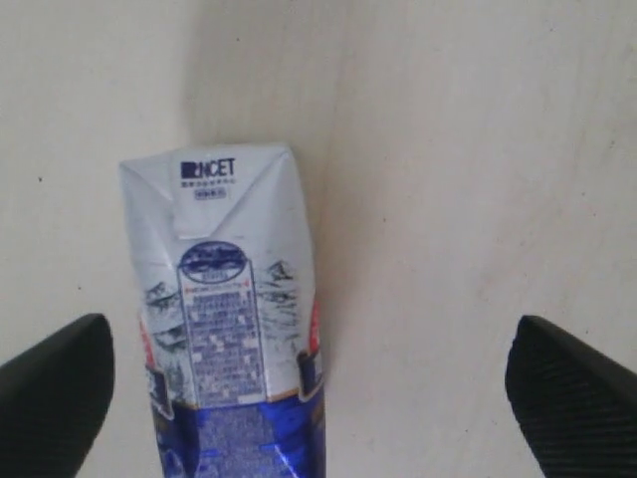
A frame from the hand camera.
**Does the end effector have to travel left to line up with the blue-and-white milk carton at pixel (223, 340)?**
Yep.

